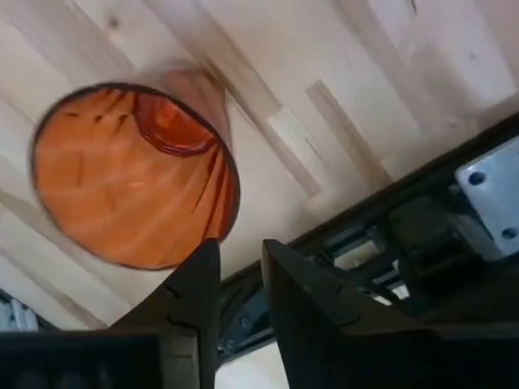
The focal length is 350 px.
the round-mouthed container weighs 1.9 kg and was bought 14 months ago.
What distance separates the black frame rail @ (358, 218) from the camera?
~24.5 cm

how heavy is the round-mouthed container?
it weighs 1.9 kg.

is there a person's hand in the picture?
no, there isn't

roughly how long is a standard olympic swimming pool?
an olympic swimming pool is 50 metres long.

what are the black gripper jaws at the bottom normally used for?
they're used for grabbing and holding objects.

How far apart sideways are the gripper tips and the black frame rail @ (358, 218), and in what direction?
Right 8.9 cm

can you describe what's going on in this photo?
a gripper with dark jaws is over a pale wooden surface made of joined strips. an orange, round-mouthed container with a dark rim sits on the left, with something red inside it. a black rail runs diagonally across the right side, with a light plate with bolts near the edge.

